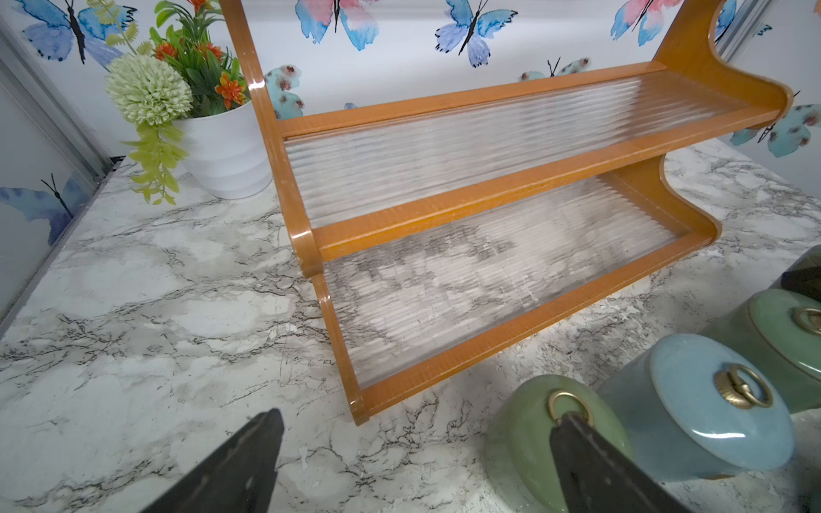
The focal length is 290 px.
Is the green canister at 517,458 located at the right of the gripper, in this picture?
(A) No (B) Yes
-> (B) Yes
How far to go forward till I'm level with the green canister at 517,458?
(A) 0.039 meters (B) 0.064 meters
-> (A) 0.039 meters
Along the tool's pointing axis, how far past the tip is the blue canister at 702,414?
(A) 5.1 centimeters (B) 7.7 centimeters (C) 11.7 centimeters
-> (A) 5.1 centimeters
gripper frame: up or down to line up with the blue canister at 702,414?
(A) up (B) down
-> (B) down
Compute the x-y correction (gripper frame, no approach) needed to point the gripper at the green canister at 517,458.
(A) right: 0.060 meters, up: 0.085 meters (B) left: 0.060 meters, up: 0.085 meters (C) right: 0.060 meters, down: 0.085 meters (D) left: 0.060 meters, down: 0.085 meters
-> (C) right: 0.060 meters, down: 0.085 meters
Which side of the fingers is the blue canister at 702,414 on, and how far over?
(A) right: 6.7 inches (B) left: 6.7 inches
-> (A) right: 6.7 inches
